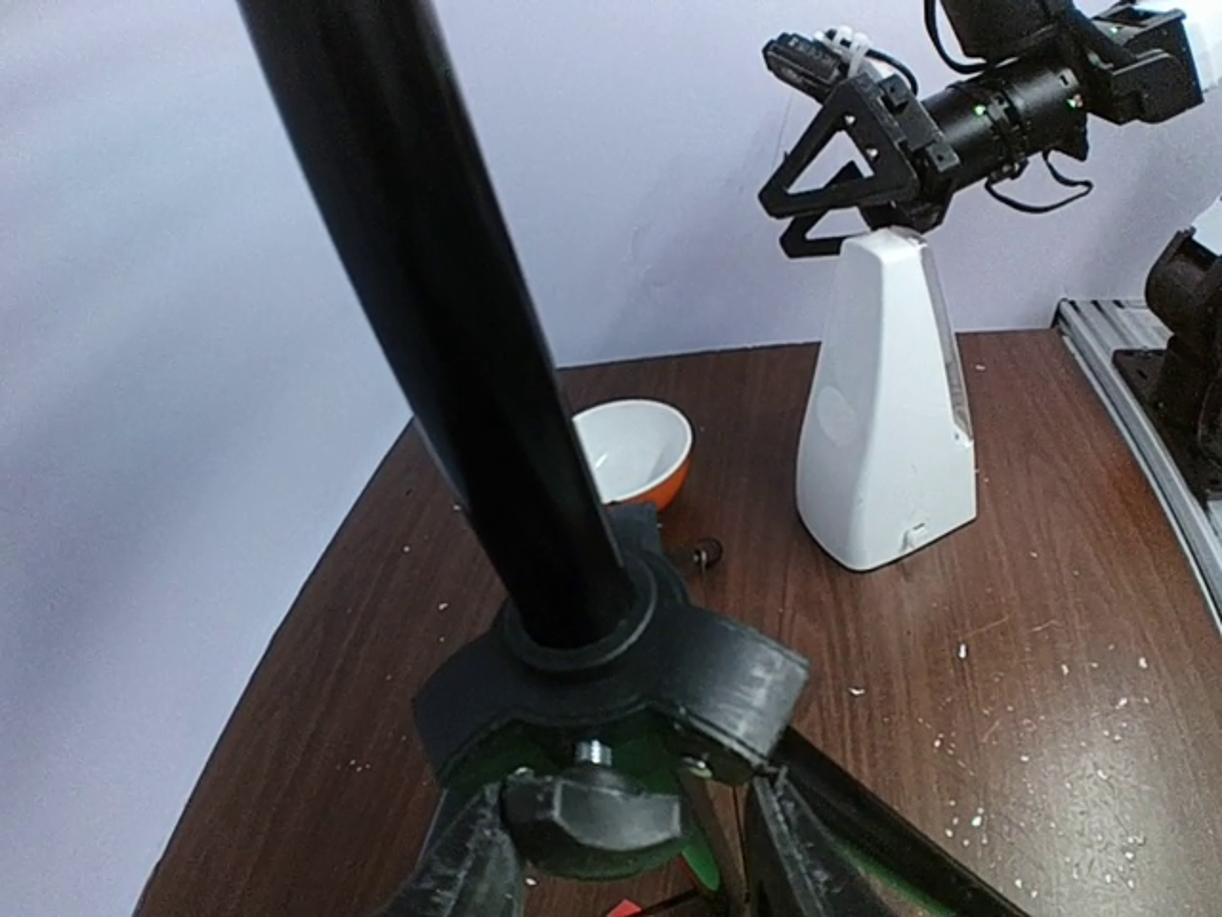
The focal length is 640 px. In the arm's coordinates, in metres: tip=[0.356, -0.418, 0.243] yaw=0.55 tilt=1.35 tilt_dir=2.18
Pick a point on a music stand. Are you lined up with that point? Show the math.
Music stand: pixel (447, 346)
Spot straight below the gripper: (635, 805)
Error right in the picture ≈ 0.000 m
Error up in the picture ≈ 0.016 m
Picture right, in the arm's axes = (cos(yaw), sin(yaw)) = (cos(0.55), sin(0.55)) = (0.853, 0.523)
Picture up, in the arm's axes = (-sin(yaw), cos(yaw)) = (-0.523, 0.853)
Move = error right × picture right + error up × picture up = 0.000 × (0.853, 0.523) + 0.016 × (-0.523, 0.853) = (-0.008, 0.014) m
Goal = tip + move = (0.356, -0.418) + (-0.008, 0.014) = (0.348, -0.404) m
Length of the move = √((-0.008)² + 0.014²) = 0.016 m
Lined up (within 0.02 m)? 0.016 < 0.02, so yes
